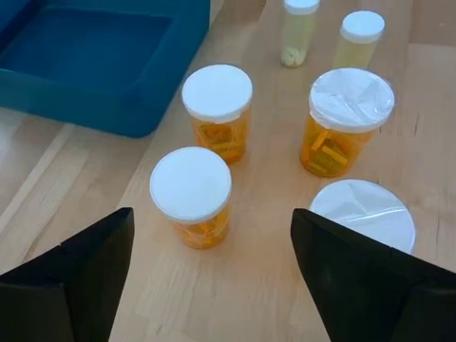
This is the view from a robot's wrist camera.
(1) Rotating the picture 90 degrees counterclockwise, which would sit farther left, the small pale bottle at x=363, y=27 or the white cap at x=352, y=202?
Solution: the small pale bottle
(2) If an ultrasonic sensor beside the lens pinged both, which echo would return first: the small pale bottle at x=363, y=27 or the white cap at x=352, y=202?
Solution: the white cap
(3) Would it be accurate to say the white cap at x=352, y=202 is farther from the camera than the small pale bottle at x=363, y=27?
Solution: no
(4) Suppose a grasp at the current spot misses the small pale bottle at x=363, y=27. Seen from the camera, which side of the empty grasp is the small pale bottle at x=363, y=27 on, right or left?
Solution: right
